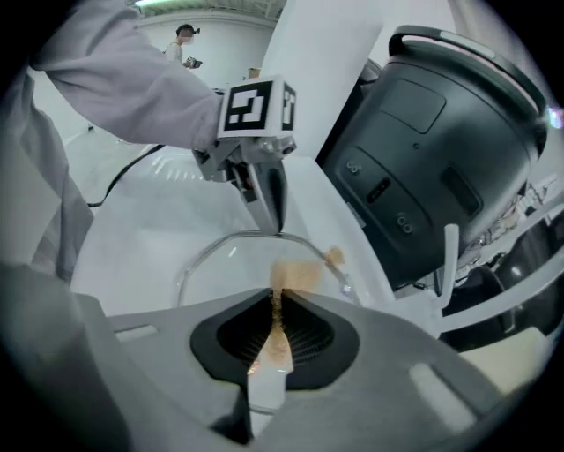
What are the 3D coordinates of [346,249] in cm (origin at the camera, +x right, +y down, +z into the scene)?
(12.7, 5.1, 23.4)

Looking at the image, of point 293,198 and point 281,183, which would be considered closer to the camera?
point 281,183

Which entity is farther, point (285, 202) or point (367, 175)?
point (367, 175)

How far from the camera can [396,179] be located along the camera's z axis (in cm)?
27.2

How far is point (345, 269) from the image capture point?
20.8 centimetres

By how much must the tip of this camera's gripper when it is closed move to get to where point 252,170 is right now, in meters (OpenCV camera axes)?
(-0.023, -0.109, 0.031)

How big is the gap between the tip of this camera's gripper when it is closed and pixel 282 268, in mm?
20

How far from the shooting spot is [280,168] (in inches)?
7.70

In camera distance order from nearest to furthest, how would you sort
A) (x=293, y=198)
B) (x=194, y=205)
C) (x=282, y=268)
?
(x=282, y=268) < (x=194, y=205) < (x=293, y=198)

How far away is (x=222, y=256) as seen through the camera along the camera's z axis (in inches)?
9.25

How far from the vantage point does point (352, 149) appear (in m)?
0.370

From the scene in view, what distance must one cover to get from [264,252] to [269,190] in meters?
0.139

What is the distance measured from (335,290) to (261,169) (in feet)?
0.662

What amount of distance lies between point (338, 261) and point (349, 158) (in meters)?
0.352

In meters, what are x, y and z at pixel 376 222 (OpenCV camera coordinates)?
(0.280, 0.001, 0.335)

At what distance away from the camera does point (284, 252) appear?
0.899 ft

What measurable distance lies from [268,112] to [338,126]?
0.478 meters

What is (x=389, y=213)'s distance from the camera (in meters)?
0.301

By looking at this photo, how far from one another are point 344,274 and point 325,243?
0.064 metres

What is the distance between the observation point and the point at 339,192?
43.3 centimetres

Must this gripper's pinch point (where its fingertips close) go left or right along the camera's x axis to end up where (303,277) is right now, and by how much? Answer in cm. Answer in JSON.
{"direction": "right", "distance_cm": 3.0}

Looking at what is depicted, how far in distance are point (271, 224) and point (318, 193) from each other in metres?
0.187

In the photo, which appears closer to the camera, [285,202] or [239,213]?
[285,202]

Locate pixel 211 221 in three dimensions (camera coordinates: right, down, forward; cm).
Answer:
(-12.4, -0.2, 22.6)

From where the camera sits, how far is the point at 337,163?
43.3 cm

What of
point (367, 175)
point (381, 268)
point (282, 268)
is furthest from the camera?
point (367, 175)

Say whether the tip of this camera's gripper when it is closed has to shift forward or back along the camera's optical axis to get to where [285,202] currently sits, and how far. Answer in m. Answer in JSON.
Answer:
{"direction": "forward", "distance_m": 0.097}
